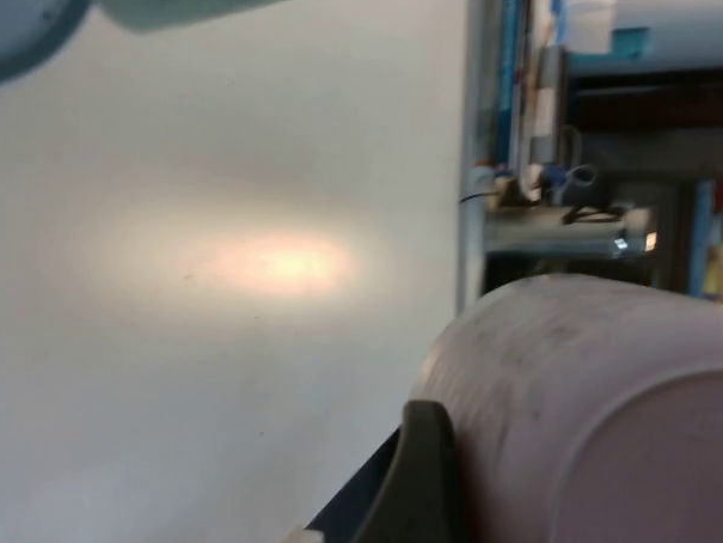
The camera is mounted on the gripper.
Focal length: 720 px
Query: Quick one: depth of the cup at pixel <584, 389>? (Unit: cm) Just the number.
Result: 9.5
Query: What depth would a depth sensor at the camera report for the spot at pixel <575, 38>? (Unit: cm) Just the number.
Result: 87.4
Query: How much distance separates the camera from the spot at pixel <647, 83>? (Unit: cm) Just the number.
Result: 149.1
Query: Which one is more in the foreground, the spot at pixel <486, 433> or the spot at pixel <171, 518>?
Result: spot at pixel <486, 433>
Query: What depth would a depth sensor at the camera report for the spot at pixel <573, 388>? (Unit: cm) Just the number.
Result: 9.6
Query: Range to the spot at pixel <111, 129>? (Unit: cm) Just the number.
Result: 32.4
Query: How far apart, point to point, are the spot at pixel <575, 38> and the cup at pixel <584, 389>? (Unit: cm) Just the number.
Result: 86.4
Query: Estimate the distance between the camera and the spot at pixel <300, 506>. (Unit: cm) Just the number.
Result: 49.2
